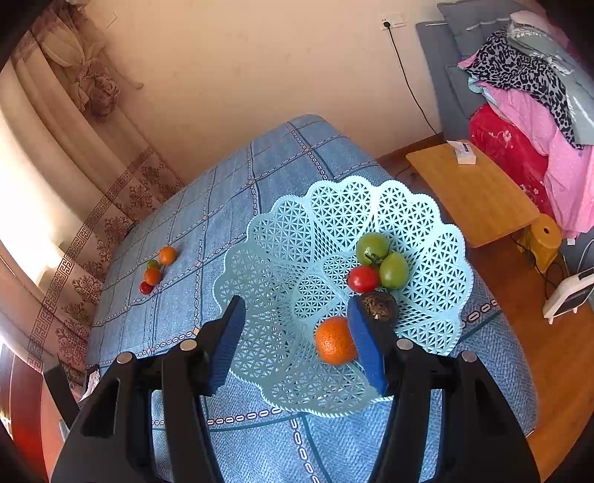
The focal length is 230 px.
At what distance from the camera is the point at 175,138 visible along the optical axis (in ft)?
3.53

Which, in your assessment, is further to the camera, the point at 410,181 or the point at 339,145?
the point at 410,181

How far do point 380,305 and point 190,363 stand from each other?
144 mm

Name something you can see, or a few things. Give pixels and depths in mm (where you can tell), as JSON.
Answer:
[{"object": "yellow stool", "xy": [543, 237]}, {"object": "small white box", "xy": [462, 151], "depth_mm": 732}, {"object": "low wooden table", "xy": [471, 193], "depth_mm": 662}, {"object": "red tomato", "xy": [362, 278], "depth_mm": 189}, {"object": "dark round fruit", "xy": [379, 306], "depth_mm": 166}, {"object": "light-blue lattice basket", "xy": [281, 256], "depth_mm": 250}]

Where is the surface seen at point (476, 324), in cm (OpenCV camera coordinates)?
(14.8, 6.6, 13.3)

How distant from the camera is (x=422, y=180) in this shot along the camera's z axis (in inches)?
33.23

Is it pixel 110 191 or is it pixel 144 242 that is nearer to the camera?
pixel 144 242

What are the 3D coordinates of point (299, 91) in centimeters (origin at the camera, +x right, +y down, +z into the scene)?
(2.8, -80.5, 101.6)

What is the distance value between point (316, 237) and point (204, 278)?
19.8 cm

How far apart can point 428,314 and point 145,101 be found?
143.8cm

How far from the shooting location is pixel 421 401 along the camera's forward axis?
0.05m

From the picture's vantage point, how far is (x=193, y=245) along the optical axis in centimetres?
41.4

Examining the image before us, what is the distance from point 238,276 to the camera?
0.22 metres

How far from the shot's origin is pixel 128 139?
923 millimetres

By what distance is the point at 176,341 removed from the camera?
11.25 inches

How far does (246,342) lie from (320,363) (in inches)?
2.56

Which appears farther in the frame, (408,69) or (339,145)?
(408,69)

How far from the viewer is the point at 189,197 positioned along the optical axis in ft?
1.94
